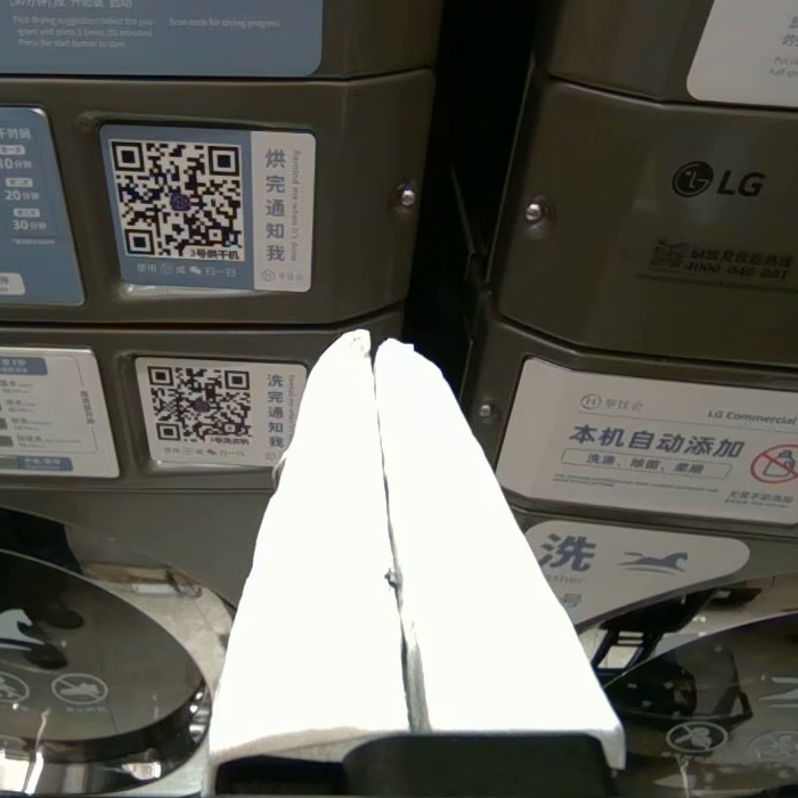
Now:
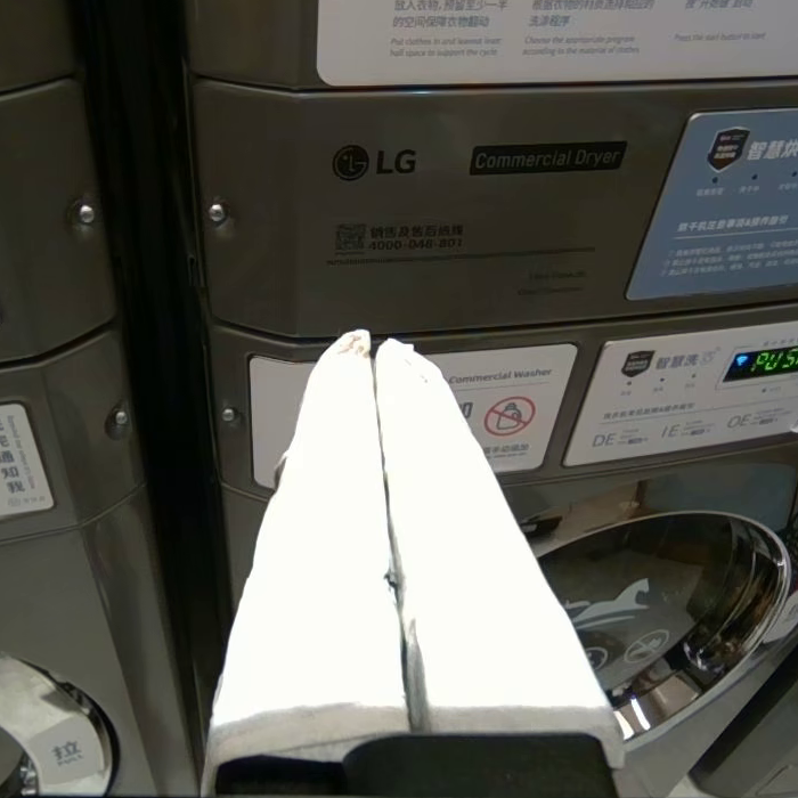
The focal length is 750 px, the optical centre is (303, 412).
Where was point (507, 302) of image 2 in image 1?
out of view
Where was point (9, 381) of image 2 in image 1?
[300, 342]
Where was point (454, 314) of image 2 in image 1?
[753, 347]
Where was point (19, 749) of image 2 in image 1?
[200, 684]
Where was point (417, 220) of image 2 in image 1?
[745, 246]
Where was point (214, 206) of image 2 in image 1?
[532, 206]
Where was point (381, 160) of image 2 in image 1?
[725, 180]
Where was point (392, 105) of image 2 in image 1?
[754, 125]
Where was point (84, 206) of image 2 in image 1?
[407, 190]
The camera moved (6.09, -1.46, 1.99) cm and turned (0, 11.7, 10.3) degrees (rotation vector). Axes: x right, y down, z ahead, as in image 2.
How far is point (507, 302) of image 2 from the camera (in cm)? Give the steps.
In image 1: out of view, so can't triangulate
Depth ≈ 40.6 cm
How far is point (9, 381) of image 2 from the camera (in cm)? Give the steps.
In image 1: (300, 342)
Lens distortion: small
Without the rotation = (300, 342) rotated by (0, -11.7, -10.3) degrees = (132, 356)
Parallax in x = 132 − 9 = 123 px
Pixels from centre = 132 − 303 = -171 px
Depth = (focal length × move right − pixels from centre × move ahead) / parallax = (750 × 6.09 − (-171) × 1.99) / 123 = (4567.5 − (-340.29)) / 123 = 4907.79 / 123 = 39.9 cm
